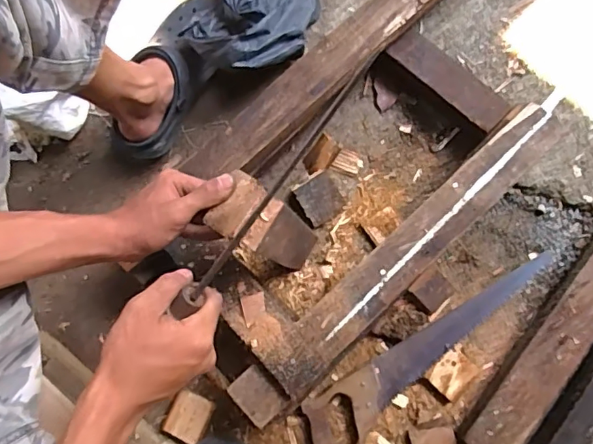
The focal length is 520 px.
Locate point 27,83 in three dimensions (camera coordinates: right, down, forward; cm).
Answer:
(-26.3, -13.5, 49.6)

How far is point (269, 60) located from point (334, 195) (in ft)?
0.723

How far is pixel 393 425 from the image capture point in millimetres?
741

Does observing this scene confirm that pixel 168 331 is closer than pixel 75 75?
Yes

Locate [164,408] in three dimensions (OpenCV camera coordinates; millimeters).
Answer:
(-188, 264, 746)

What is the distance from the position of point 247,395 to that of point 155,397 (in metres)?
0.255

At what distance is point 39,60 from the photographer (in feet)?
1.590

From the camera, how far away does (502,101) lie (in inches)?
31.83

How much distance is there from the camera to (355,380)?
72.9 cm

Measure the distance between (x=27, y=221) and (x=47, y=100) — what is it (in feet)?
1.356

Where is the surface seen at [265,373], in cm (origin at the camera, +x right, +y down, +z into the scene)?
(-3.9, 18.5, 64.7)

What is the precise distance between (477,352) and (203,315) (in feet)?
1.581

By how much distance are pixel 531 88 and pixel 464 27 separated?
0.477 ft

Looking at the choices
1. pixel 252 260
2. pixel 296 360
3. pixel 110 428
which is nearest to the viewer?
pixel 110 428

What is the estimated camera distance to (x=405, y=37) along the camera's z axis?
31.14 inches

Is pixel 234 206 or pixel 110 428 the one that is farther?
pixel 234 206

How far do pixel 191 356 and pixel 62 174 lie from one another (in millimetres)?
548

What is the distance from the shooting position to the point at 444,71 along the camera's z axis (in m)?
0.786

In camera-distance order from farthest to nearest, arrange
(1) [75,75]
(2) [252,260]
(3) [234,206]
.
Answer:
(2) [252,260], (1) [75,75], (3) [234,206]

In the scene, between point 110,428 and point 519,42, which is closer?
point 110,428

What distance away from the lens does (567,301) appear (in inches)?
28.68

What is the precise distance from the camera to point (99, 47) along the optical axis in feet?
1.841

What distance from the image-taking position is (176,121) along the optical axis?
2.558ft
